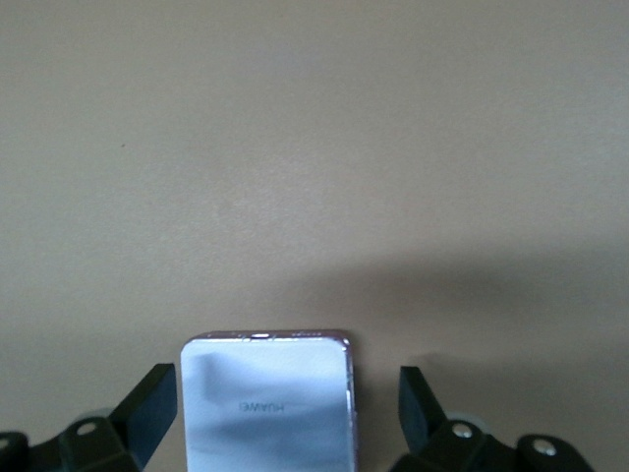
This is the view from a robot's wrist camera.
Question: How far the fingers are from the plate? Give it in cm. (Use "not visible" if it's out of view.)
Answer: not visible

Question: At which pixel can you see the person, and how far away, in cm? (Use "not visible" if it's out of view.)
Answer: not visible

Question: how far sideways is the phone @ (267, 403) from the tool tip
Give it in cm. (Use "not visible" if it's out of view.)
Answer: left by 1.0 cm

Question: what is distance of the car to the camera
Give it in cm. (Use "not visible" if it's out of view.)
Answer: not visible

